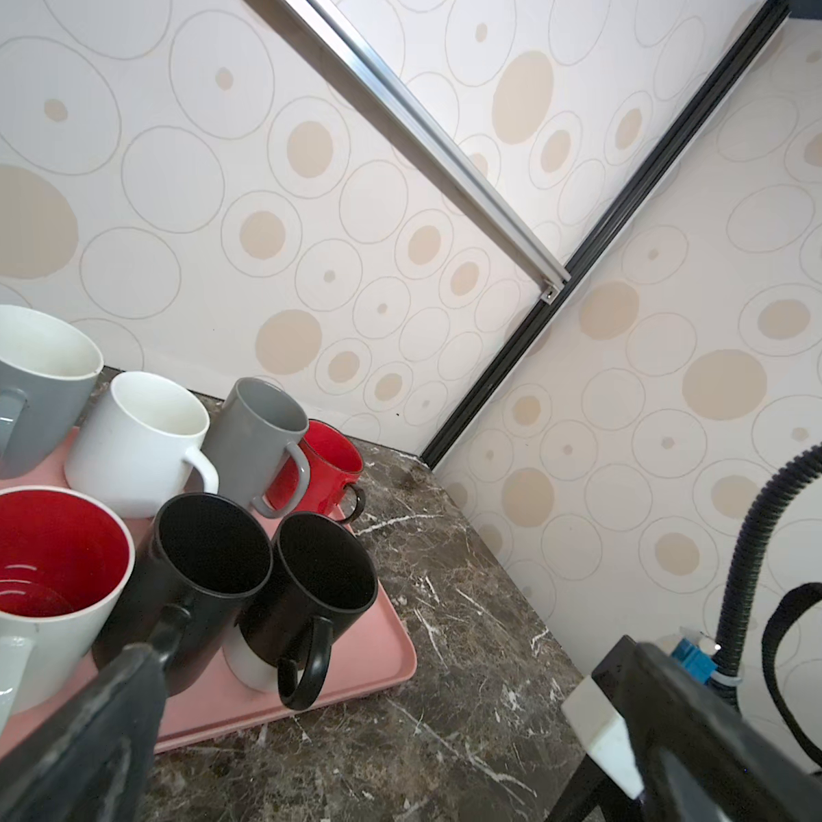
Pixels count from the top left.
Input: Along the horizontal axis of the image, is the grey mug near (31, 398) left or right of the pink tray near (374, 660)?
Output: left
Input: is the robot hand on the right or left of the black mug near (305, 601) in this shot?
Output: right
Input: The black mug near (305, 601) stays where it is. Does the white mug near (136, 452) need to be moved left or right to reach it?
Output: right
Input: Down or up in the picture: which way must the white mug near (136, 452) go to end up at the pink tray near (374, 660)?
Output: down
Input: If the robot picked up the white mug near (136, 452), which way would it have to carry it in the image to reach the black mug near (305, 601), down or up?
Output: down
